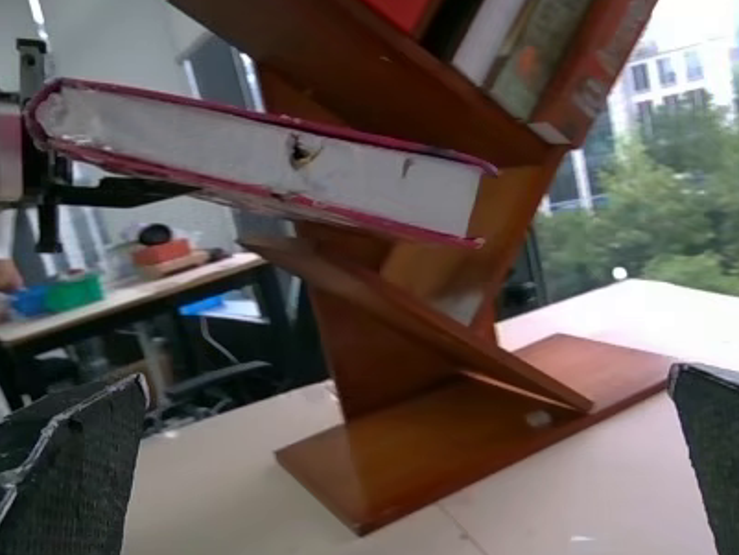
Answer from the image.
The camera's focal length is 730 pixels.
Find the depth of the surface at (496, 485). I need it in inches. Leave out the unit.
16.9
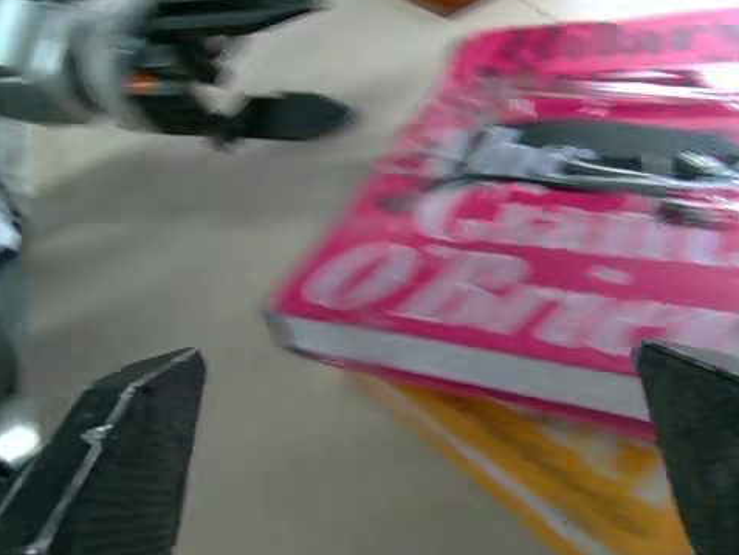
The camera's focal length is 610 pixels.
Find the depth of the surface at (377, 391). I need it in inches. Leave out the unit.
9.3
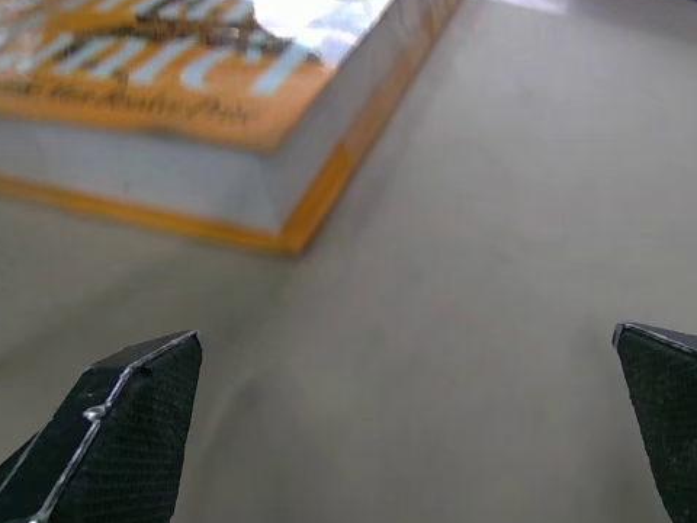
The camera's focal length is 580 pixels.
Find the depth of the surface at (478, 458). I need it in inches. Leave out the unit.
3.9
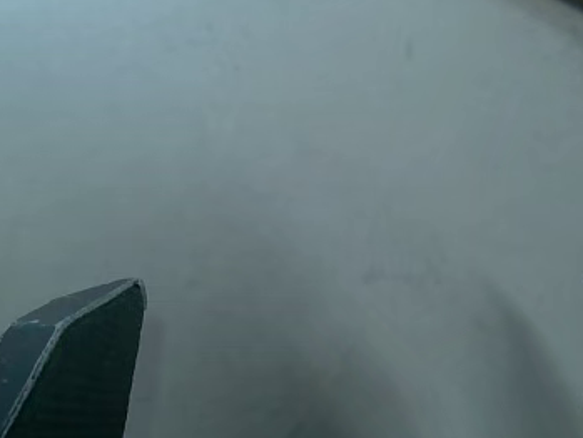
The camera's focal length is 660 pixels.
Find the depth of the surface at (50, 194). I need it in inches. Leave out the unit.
5.5
